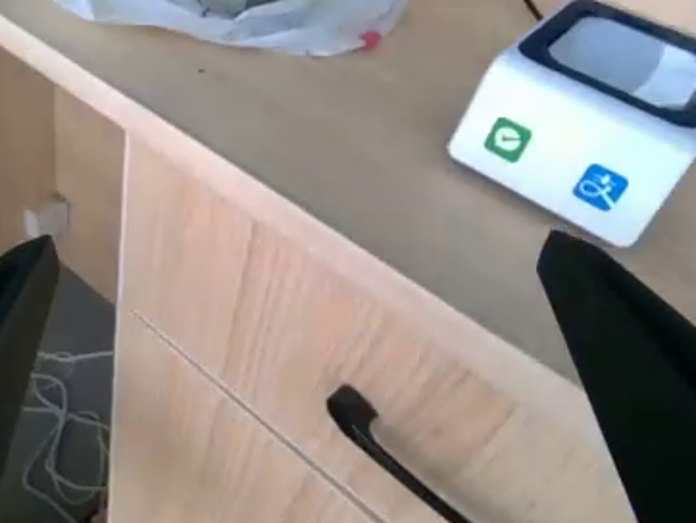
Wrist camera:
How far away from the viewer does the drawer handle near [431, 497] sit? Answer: Around 30.1 cm.
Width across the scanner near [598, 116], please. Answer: Around 9.3 cm.
